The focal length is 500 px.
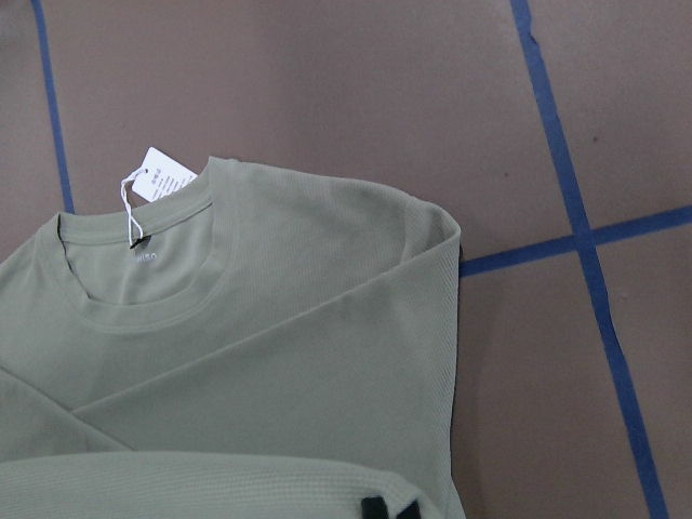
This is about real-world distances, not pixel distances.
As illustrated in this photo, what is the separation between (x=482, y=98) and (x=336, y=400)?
22.7 centimetres

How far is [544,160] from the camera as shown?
31.3 cm

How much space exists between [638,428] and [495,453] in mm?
83

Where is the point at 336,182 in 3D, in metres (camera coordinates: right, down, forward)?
(-0.007, -0.054, 0.354)

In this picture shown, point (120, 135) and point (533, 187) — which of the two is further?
point (120, 135)

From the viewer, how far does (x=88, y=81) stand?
17.39 inches

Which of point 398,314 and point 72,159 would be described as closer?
point 398,314

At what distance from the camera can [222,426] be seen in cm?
38.0

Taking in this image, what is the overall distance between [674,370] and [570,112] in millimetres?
164

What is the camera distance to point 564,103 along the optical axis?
31.0 cm

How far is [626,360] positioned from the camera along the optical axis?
0.965 feet

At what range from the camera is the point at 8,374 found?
1.469ft

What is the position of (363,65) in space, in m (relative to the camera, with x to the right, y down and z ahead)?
(0.012, -0.136, 0.352)

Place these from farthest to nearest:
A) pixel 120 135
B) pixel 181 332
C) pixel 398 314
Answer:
pixel 120 135
pixel 181 332
pixel 398 314

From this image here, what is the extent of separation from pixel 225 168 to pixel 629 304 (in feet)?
0.96

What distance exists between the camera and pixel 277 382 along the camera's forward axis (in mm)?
366

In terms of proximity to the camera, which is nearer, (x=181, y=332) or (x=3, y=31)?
(x=181, y=332)

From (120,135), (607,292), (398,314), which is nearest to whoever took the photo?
(607,292)

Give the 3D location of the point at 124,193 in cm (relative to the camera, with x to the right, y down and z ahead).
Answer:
(-18.8, -5.5, 42.2)

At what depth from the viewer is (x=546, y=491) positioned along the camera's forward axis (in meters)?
0.30

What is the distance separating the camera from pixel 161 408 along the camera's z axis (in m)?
0.40

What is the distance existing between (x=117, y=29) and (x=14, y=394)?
0.33m

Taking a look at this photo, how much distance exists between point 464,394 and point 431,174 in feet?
0.48
